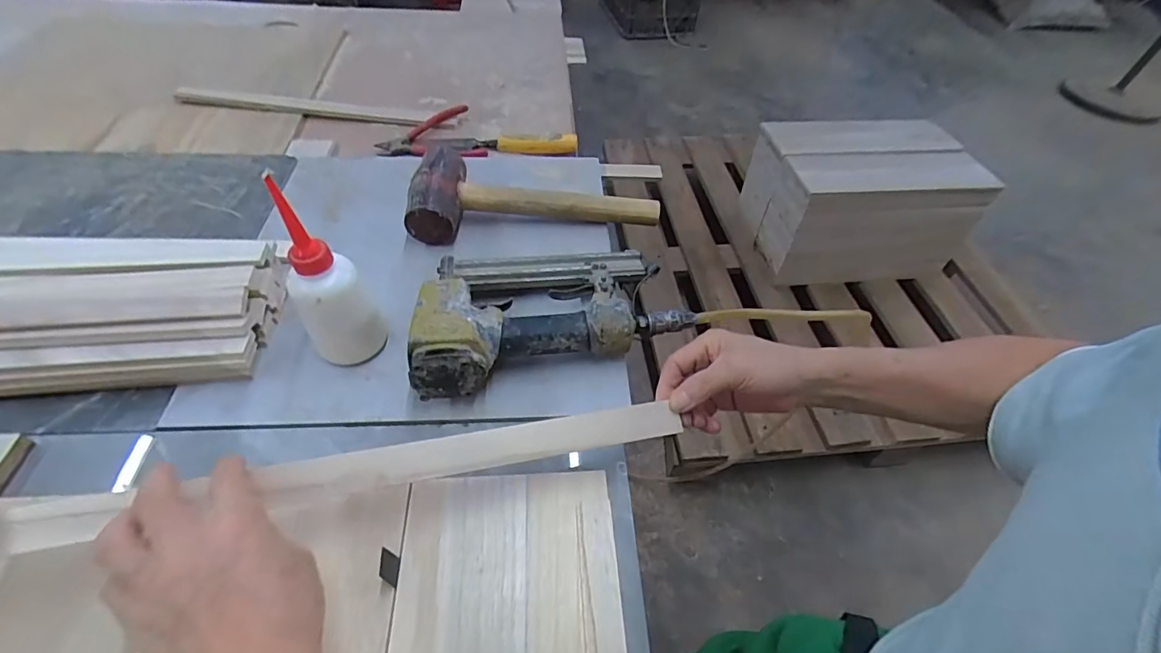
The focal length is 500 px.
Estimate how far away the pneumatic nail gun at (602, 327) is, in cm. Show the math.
Edges: (415, 391), (696, 314)
Physical size across the view ≈ 28.0 cm
Size in the image = √((696 − 415)² + (391 − 314)²) = 291 px
Depth = focal length × physical size / size in the image = 500 × 28.0 / 291 = 48.1 cm
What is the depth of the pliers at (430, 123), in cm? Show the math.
Edges: (373, 146), (484, 147)
Physical size across the view ≈ 15.5 cm
Size in the image = √((484 − 373)² + (147 − 146)²) = 111 px
Depth = focal length × physical size / size in the image = 500 × 15.5 / 111 = 69.8 cm
